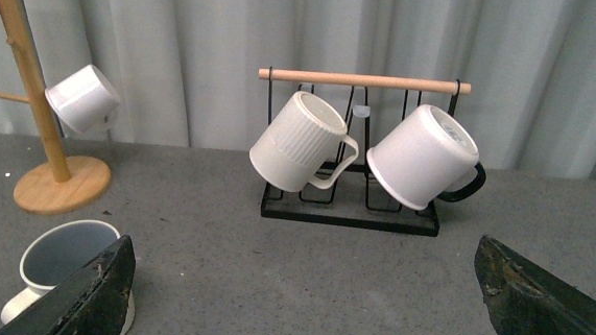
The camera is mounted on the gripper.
Would the gripper still be short of the smooth mug at (427, 152) after advancing 0.5 m in the direction it points?
(A) Yes
(B) No
(B) No
Sideways adjustment for the smooth mug at (427, 152)?
(A) 0.163 m to the left
(B) 0.163 m to the right
(B) 0.163 m to the right
